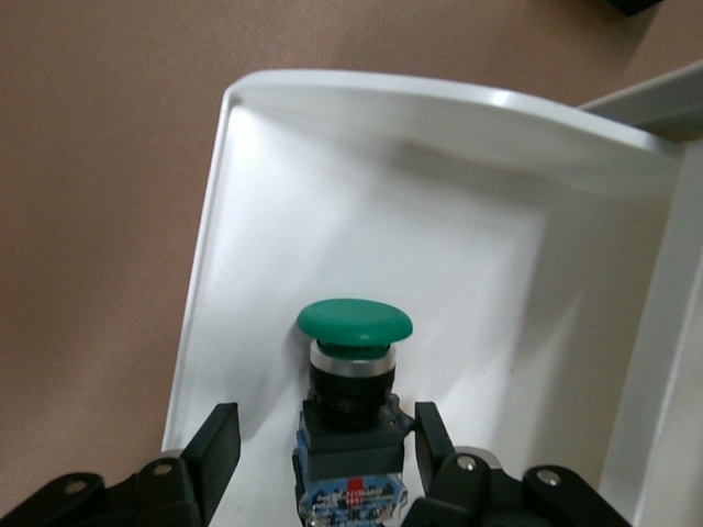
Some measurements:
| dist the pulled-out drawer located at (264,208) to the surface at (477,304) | 9 cm |
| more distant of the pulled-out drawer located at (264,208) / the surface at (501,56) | the surface at (501,56) |
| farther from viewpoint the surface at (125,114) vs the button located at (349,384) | the surface at (125,114) |
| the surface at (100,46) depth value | 20 cm |
